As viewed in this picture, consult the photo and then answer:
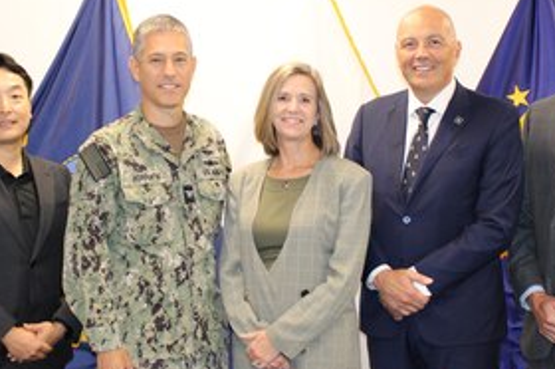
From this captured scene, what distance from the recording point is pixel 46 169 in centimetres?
274

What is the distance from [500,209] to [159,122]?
1.04 metres

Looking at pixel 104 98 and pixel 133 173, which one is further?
pixel 104 98

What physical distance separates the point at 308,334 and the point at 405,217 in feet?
1.61

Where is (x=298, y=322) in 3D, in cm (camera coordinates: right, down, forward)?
(6, 38, 249)

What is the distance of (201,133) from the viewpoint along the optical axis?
266cm

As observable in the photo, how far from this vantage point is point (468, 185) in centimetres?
270

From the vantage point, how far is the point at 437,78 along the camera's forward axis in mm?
2768

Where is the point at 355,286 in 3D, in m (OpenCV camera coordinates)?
(0.22, 0.29, 2.55)

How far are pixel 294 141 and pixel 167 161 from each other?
0.38 m

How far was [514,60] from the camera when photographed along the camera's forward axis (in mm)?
3485

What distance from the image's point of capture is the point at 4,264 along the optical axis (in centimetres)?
258

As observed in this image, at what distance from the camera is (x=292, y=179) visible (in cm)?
262

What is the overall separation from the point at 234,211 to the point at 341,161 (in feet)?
1.14

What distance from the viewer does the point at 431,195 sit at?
269cm

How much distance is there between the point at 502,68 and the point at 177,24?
149 cm

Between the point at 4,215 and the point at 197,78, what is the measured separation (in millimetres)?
1379

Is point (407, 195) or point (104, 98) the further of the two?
point (104, 98)

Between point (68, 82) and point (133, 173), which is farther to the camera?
point (68, 82)

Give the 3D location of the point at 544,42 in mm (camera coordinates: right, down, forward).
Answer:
(1014, -542, 3448)

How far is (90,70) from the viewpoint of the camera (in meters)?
3.24
